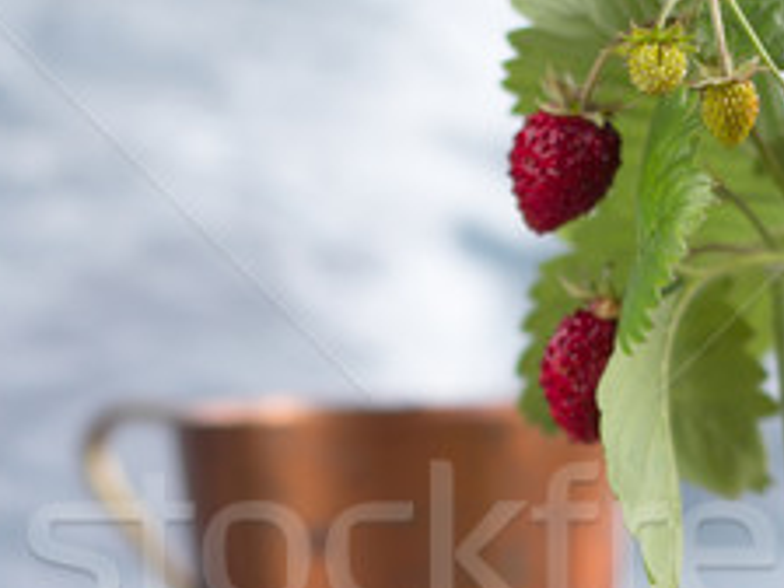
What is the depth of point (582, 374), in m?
0.707
